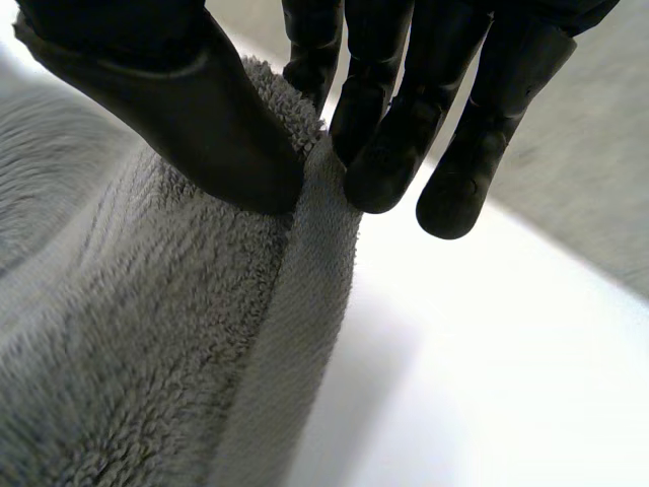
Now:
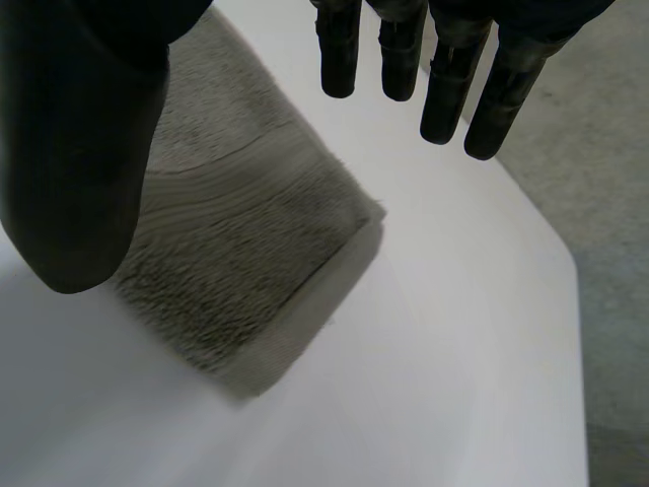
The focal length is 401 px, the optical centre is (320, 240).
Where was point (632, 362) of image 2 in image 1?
out of view
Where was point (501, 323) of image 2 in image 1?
out of view
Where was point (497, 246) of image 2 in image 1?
out of view
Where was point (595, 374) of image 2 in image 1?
out of view
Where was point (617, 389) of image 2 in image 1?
out of view
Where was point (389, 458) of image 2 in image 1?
out of view
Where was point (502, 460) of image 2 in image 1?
out of view
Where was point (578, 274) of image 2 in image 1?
out of view
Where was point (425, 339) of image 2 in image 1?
out of view
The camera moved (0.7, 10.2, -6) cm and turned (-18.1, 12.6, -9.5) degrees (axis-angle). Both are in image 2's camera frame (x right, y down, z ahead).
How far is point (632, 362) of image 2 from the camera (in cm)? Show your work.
Same point in image 1: out of view, so can't triangulate
Estimated depth ≈ 68.5 cm
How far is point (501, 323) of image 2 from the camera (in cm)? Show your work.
Same point in image 1: out of view, so can't triangulate
Estimated depth ≈ 35.8 cm
